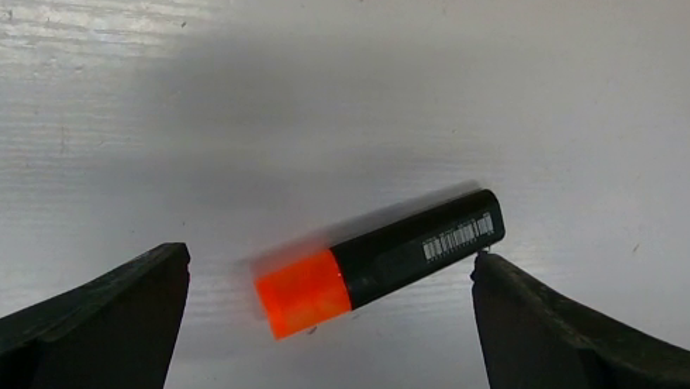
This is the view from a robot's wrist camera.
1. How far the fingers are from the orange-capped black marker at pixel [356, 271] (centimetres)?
6.5cm
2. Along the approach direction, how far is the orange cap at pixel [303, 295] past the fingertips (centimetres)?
2.3cm
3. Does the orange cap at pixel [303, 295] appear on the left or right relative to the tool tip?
left
